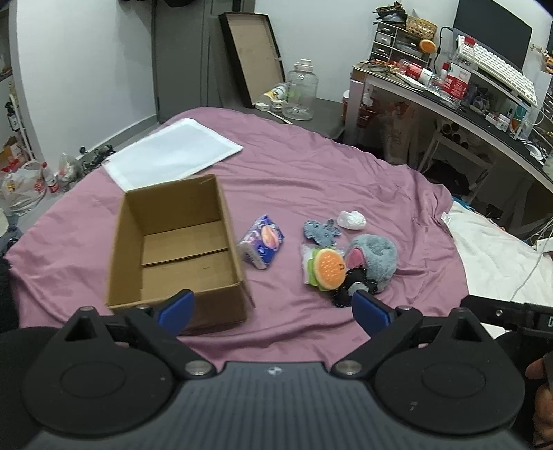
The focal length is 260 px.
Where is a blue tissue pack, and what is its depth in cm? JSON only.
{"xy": [262, 242], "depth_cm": 37.1}
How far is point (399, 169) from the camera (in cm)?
62.7
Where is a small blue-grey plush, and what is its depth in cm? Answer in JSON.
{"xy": [321, 233], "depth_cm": 42.1}
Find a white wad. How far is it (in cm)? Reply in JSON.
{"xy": [351, 219], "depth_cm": 44.3}
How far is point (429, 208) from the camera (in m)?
0.528
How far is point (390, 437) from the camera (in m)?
0.035
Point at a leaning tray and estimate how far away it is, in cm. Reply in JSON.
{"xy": [252, 52], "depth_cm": 87.5}
